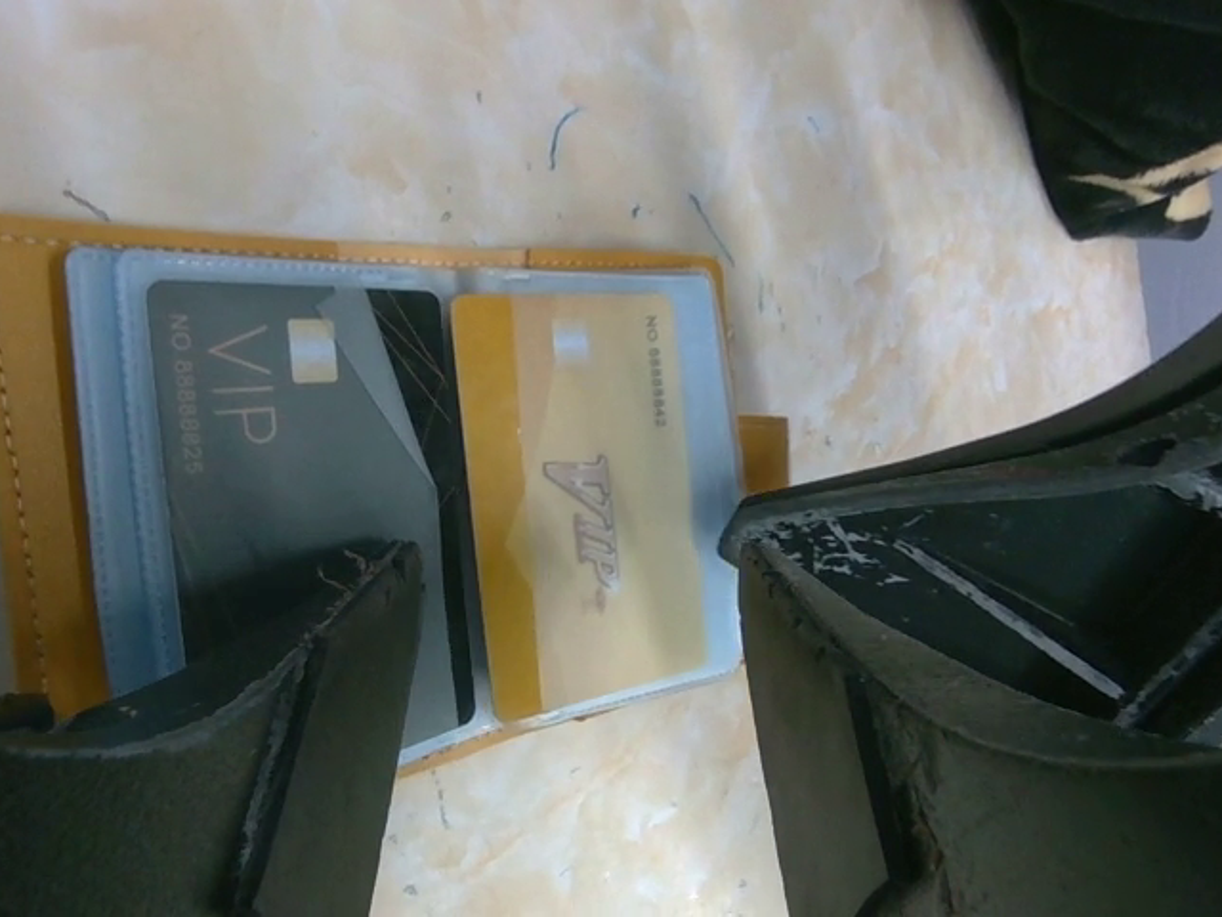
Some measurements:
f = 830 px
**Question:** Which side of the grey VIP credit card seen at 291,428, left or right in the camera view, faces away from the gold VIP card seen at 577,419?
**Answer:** Left.

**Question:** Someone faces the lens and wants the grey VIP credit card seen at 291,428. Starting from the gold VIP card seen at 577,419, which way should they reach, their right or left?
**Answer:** Right.

